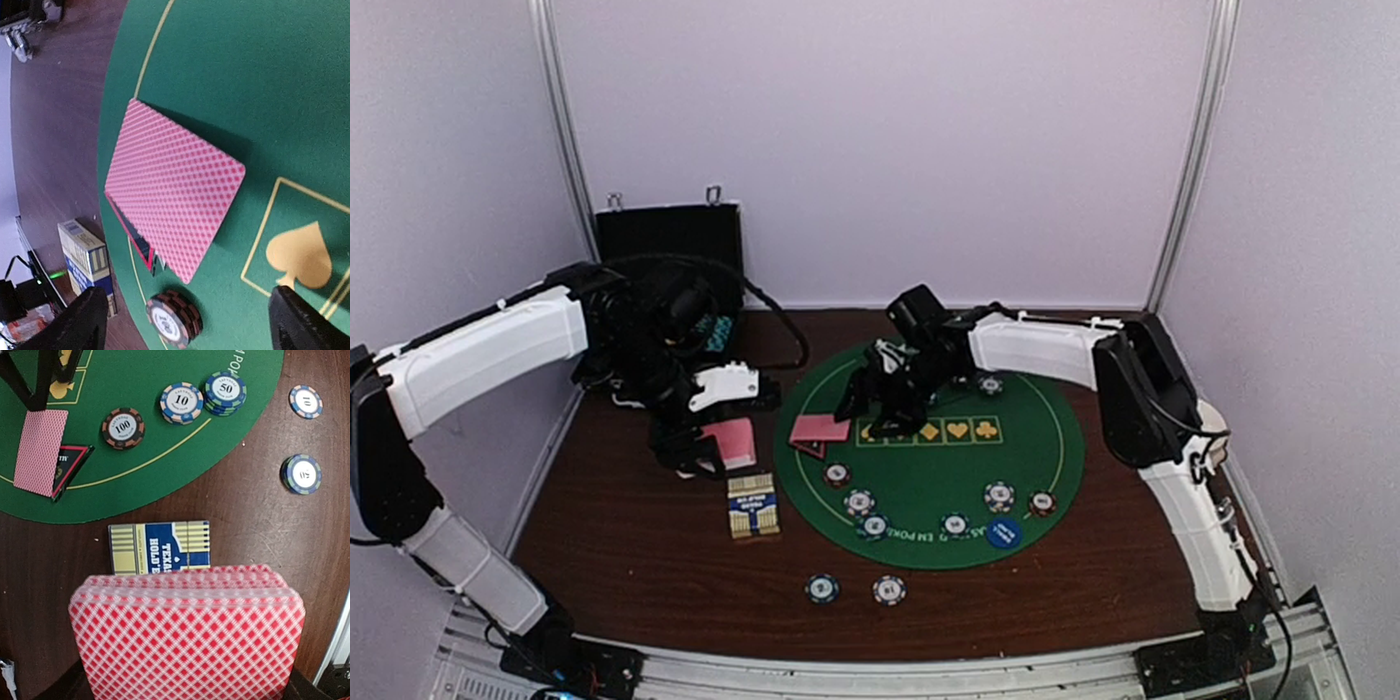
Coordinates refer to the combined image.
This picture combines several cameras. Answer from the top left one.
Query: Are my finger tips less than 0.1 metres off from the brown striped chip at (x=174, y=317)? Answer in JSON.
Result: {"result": true}
